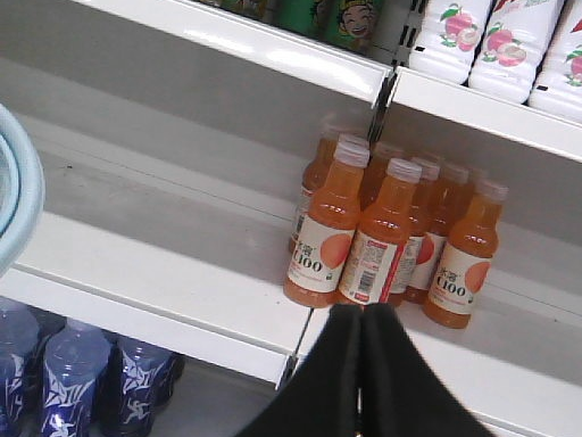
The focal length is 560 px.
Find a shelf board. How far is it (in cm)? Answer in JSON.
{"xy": [337, 69], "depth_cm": 48.2}
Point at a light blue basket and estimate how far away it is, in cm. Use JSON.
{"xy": [21, 171], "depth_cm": 24.8}
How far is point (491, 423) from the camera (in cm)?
56.3
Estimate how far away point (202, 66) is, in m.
0.84
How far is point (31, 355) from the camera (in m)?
0.68
